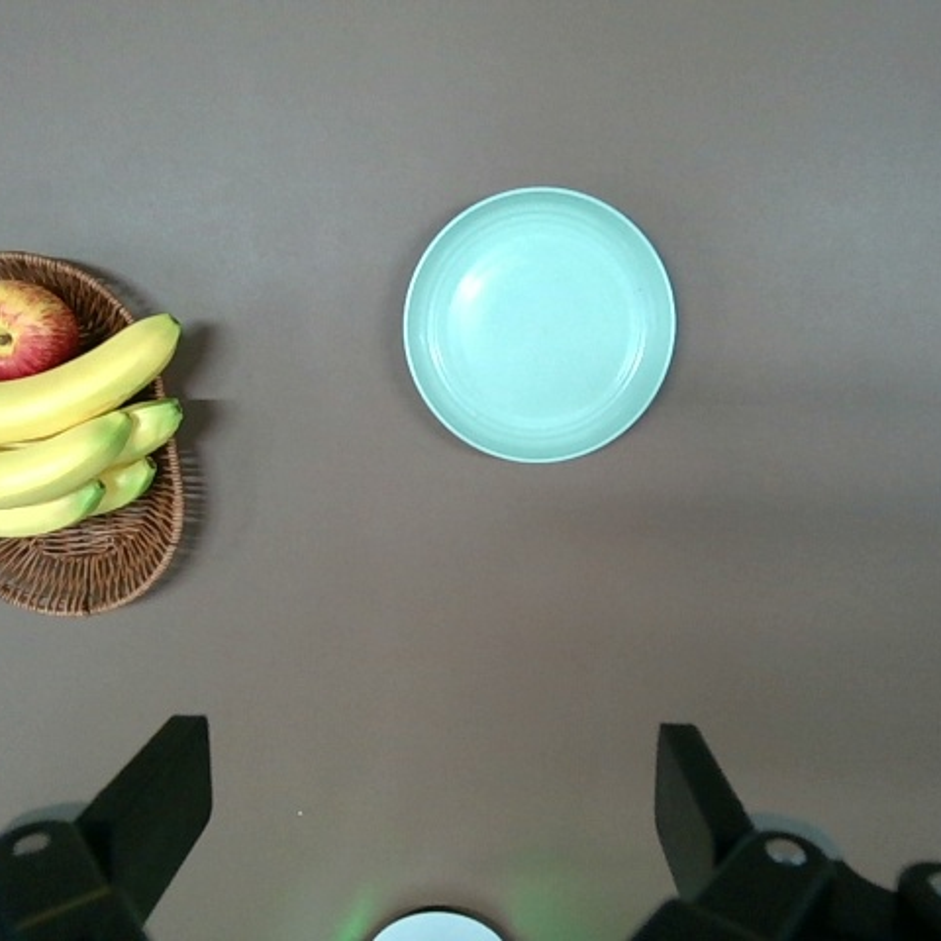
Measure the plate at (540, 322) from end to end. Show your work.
Real span ~ 19.9 cm
Edge pixels: (540, 187), (540, 461)
Apparent span = 461 - 187 = 274 px
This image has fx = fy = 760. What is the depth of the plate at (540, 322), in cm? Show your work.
Distance from the camera = focal length * real span / apparent span = 760 * 19.9 / 274 = 55.2 cm
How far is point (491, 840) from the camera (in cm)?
68.7
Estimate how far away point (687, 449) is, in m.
0.60
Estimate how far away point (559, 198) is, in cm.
53.8
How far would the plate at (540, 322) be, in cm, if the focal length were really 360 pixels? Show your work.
Distance from the camera = focal length * real span / apparent span = 360 * 19.9 / 274 = 26.1 cm
